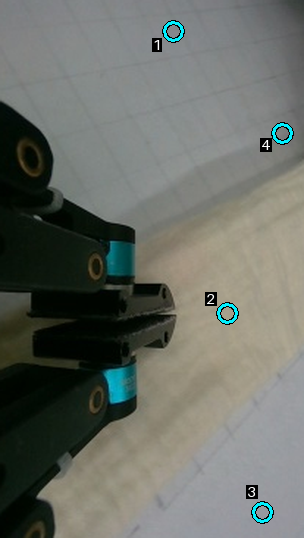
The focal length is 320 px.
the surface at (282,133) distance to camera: 19.7 cm
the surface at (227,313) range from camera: 13.4 cm
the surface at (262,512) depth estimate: 13.3 cm
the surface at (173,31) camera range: 17.4 cm
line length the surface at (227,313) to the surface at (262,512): 8.8 cm
